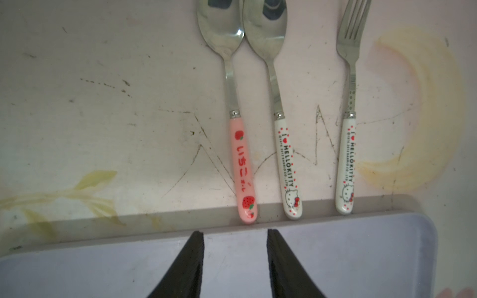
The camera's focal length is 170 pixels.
**Question:** Would the strawberry spoon at pixel [241, 165] remain out ahead of the end effector after it moves 11 cm forward? Write 1 for yes and 0 for no.
**Answer:** 0

**Question:** Along the hand's own axes, what displacement gets it to the Hello Kitty spoon at pixel [285, 165]? [centimeters] Count left and up and forward as positive.
**Answer:** -4.0, 1.2, 5.5

**Question:** How much space is there between your fingertips and the Hello Kitty fork at pixel [348, 159]? [centimeters]
**Answer:** 11.8

